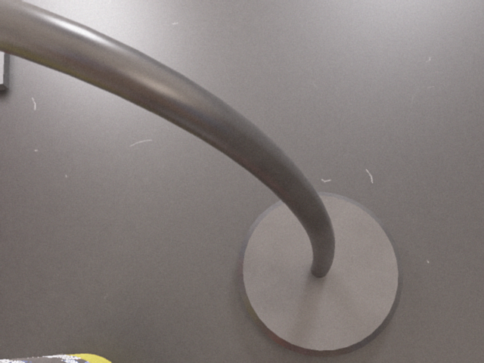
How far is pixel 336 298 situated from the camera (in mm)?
378

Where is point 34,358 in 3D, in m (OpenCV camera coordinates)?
(-0.131, 0.112, 0.303)

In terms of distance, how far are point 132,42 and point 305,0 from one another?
18.0 centimetres

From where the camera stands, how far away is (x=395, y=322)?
38.7 centimetres

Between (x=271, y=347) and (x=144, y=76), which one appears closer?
(x=144, y=76)

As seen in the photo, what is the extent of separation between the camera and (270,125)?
0.448 metres

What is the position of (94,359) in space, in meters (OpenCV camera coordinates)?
(-0.114, 0.138, 0.373)

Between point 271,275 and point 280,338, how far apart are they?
4.8cm

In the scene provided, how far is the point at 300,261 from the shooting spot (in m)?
0.389

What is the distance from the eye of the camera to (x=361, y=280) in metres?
0.381

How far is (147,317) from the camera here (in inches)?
15.80

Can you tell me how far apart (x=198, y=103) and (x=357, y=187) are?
0.307 m

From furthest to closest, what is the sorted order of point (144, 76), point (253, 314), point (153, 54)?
point (153, 54) → point (253, 314) → point (144, 76)

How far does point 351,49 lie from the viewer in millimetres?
467

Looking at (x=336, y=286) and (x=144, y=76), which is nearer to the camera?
(x=144, y=76)

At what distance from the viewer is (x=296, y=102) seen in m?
0.453

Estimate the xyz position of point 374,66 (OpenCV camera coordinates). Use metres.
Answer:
(0.127, -0.109, 0.459)

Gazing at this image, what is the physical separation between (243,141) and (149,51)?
1.183ft

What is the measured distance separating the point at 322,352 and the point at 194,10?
34.9 centimetres

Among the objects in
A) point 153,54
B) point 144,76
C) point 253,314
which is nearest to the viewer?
point 144,76

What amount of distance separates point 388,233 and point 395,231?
1.8cm

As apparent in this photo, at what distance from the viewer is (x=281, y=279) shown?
15.19 inches
